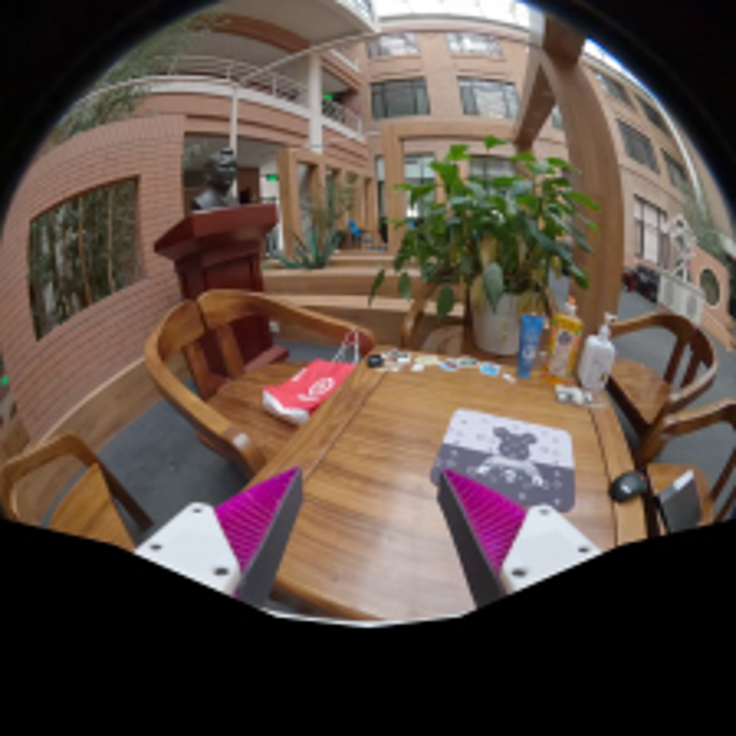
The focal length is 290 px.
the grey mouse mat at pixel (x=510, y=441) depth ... 47.0 cm
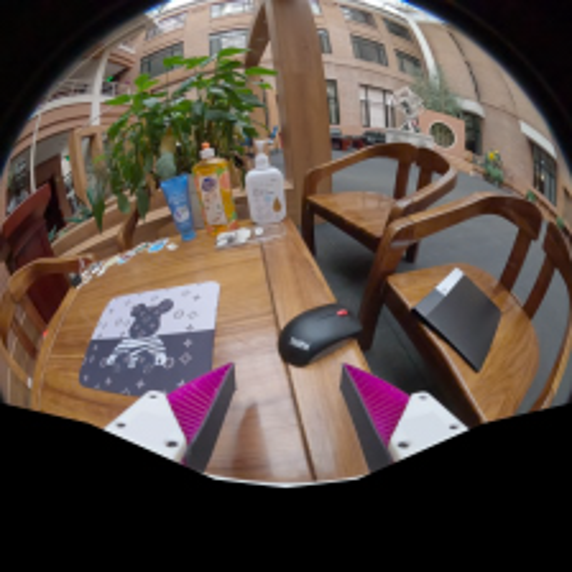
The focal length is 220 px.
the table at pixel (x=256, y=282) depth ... 35.7 cm
